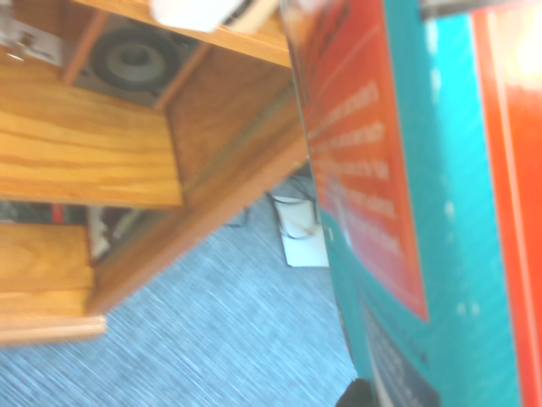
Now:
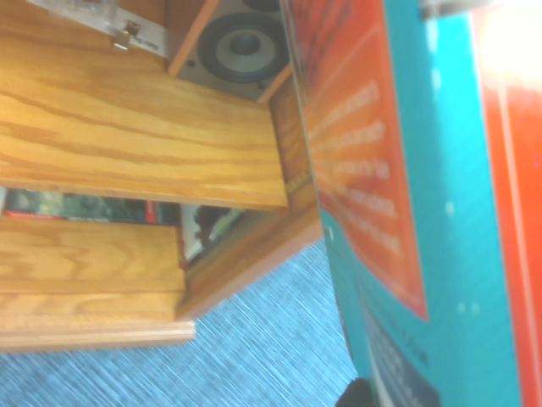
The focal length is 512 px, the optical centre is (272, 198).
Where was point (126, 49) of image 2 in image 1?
[21, 60]
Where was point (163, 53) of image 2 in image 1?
[58, 63]
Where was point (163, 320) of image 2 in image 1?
[72, 316]
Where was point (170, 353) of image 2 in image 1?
[82, 347]
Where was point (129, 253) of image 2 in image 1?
[37, 253]
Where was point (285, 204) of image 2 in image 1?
[180, 203]
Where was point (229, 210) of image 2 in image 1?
[129, 210]
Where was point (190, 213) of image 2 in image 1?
[96, 213]
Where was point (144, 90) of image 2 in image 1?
[38, 98]
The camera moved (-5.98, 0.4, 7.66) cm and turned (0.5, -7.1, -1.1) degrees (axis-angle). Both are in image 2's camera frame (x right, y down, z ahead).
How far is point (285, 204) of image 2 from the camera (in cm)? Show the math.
In image 1: (180, 203)
Lens distortion: small
Corrected for the turn = (180, 203) rotated by (-0.5, 7.1, 1.1) degrees = (244, 206)
Disparity in x = 244 − 285 = -41 px
Pixels from centre = 244 − 272 = -28 px
Depth = (focal length × move right − pixels from centre × move ahead) / disparity = (512 × (-5.98) − (-28) × 7.66) / (-41) = (-3061.76 − (-214.48)) / (-41) = -2847.28 / (-41) = 69.4 cm
